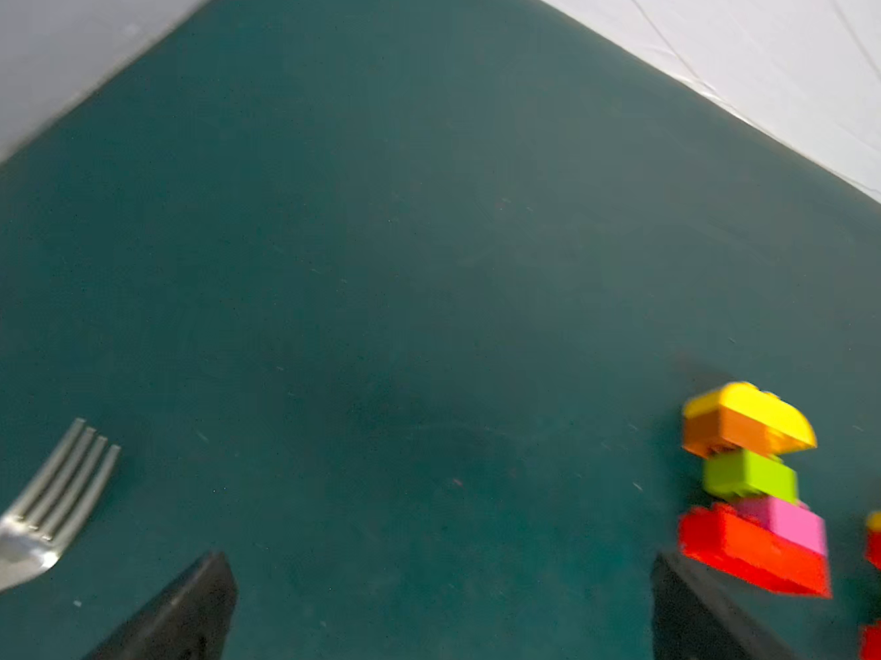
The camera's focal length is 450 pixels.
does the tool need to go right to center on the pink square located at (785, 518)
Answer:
Yes.
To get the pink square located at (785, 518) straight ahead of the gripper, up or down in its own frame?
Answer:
Down.
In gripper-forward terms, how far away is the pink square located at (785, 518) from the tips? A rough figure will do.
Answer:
0.10 m.
